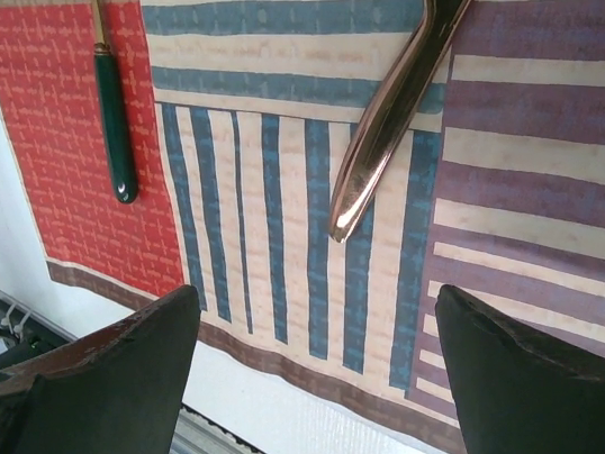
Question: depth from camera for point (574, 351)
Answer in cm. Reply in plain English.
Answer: It's 8.7 centimeters away.

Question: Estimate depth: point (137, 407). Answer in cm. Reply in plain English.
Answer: I'd say 9.8 centimeters.

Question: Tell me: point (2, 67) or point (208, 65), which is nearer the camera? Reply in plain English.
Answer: Looks like point (208, 65).

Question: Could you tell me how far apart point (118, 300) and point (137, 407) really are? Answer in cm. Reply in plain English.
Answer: Best guess: 26.1 centimeters.

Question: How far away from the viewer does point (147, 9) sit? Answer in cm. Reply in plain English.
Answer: Looks like 21.3 centimeters.

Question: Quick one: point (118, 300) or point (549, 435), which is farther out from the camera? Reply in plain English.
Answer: Point (118, 300), I'd say.

